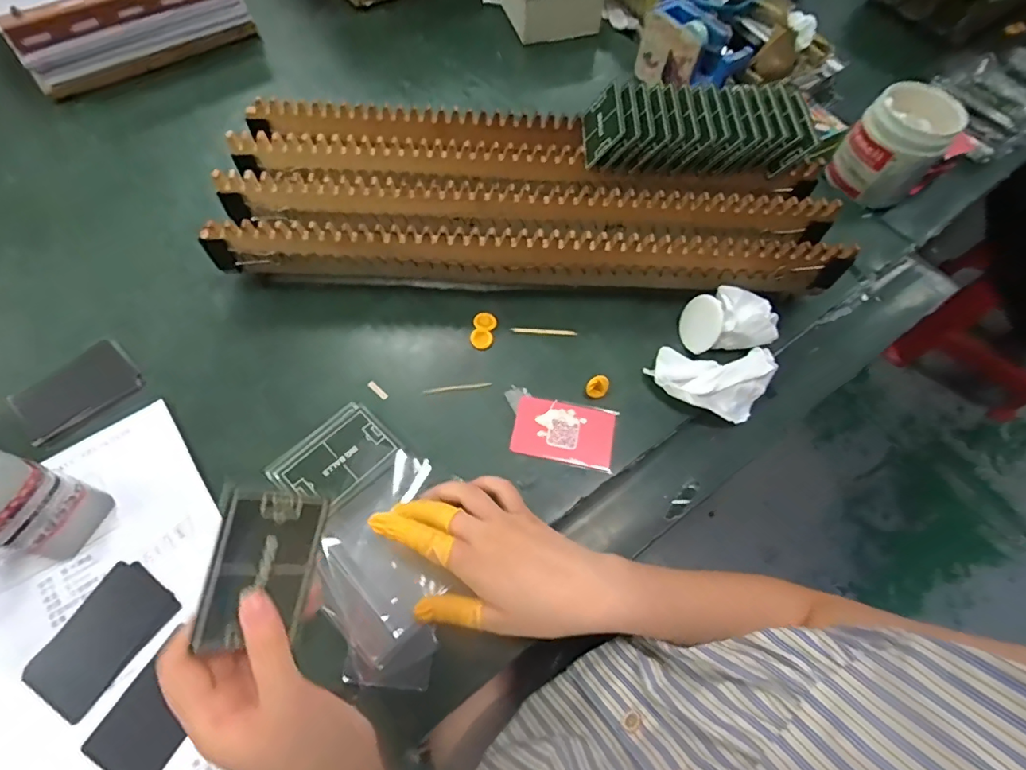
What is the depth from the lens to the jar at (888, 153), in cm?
58.5
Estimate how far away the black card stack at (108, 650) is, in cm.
35.2
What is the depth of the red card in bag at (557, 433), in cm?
43.7
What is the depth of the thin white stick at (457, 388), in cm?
45.5
